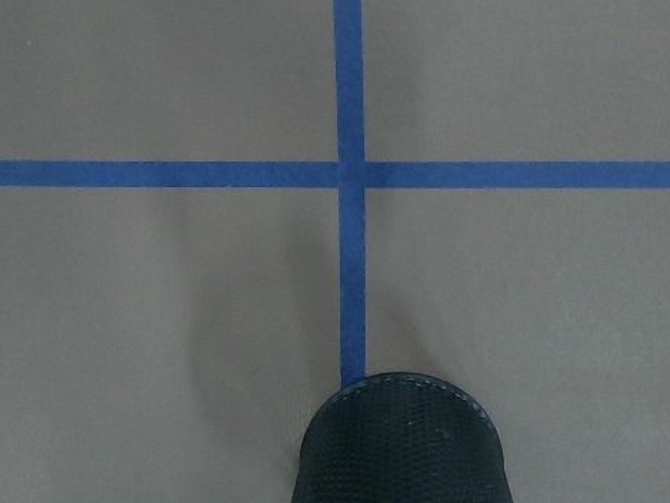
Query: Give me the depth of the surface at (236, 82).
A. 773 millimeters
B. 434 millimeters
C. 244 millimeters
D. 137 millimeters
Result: C
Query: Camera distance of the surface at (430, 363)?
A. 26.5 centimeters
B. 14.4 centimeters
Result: A
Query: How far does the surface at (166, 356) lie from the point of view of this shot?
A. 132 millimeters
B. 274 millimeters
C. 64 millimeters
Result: B
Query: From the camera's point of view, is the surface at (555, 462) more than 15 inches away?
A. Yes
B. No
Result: B
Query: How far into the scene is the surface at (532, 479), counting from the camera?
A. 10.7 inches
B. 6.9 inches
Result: A
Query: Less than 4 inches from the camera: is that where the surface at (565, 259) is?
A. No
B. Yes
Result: A
